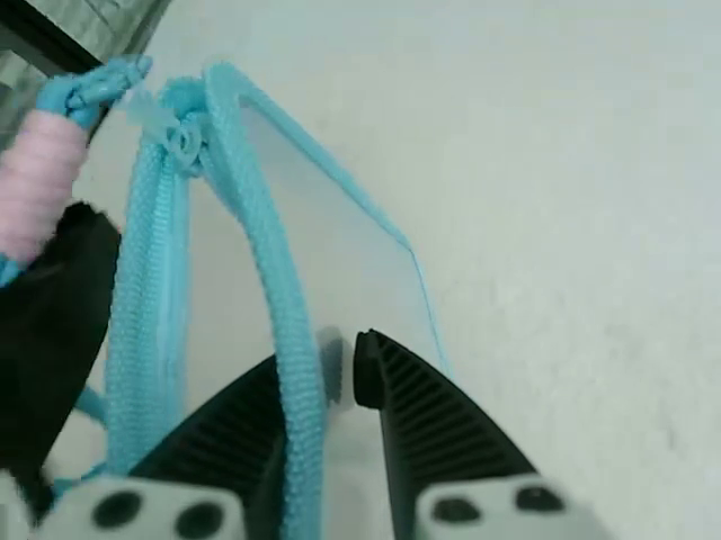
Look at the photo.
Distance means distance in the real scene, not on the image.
The point at 512,276 lies at a distance from the point at 488,185 of about 3 inches.
The point at 534,303 sits 14 inches from the camera.
Depth-wise, of the point at 406,480 and the point at 512,276, the nearer is the point at 406,480.
In camera coordinates, the point at 632,381 has a depth of 12 inches.
The point at 566,77 sits 16 inches from the camera.
